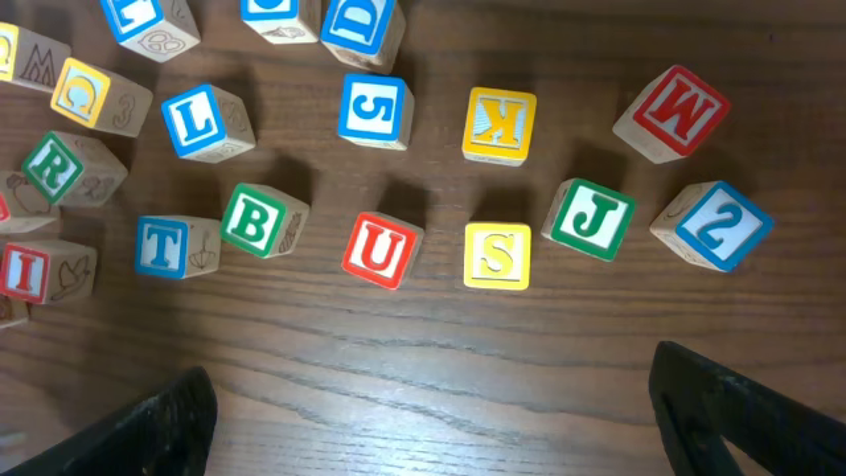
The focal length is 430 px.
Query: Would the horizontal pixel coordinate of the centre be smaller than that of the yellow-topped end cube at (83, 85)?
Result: no
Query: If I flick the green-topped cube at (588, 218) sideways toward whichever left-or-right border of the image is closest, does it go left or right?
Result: right
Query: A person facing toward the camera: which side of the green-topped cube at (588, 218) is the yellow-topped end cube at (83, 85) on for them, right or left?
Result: right
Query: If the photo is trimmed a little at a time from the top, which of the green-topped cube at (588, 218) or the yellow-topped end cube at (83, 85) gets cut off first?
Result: the yellow-topped end cube
